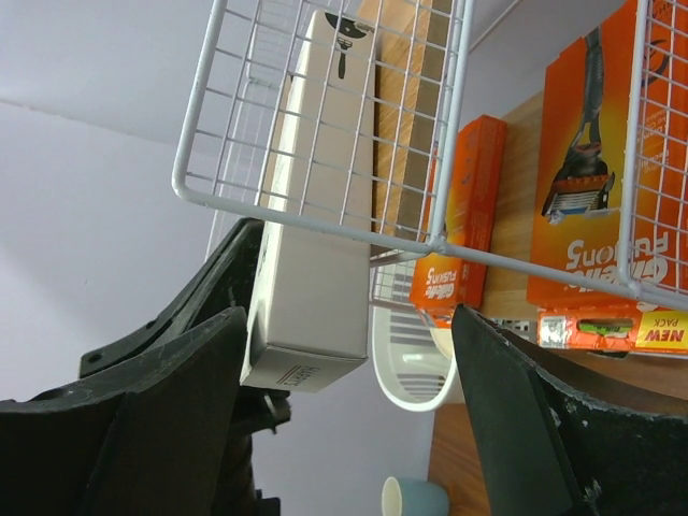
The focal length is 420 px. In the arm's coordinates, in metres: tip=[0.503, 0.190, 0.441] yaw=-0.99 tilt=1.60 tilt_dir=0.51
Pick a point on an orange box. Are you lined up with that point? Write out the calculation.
Orange box: at (447, 282)
Spot straight below the gripper: (650, 381)
Offset right in the picture ≈ -0.125 m
Offset up in the picture ≈ 0.162 m
Picture right, in the arm's axes = (cos(yaw), sin(yaw)) = (cos(-0.99), sin(-0.99)) = (0.549, -0.836)
Picture up, in the arm's axes = (-sin(yaw), cos(yaw)) = (0.836, 0.549)
Move = offset right × picture right + offset up × picture up = -0.125 × (0.549, -0.836) + 0.162 × (0.836, 0.549) = (0.067, 0.193) m
Target = tip + move = (0.503, 0.190) + (0.067, 0.193) = (0.570, 0.383) m
Length of the move = √(0.067² + 0.193²) = 0.204 m
Lined up (within 0.02 m)? 0.204 ≥ 0.02, so no
